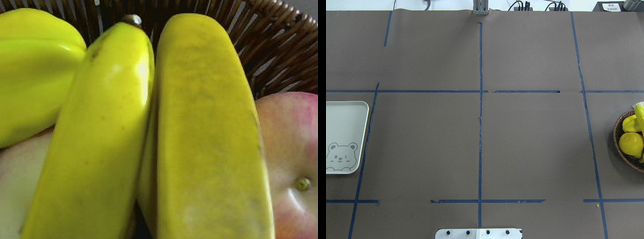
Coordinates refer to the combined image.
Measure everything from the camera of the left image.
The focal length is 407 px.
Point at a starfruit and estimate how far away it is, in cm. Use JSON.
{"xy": [26, 85], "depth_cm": 18.5}
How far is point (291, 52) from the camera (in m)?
0.226
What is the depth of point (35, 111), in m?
0.186
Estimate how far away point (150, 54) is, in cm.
15.8
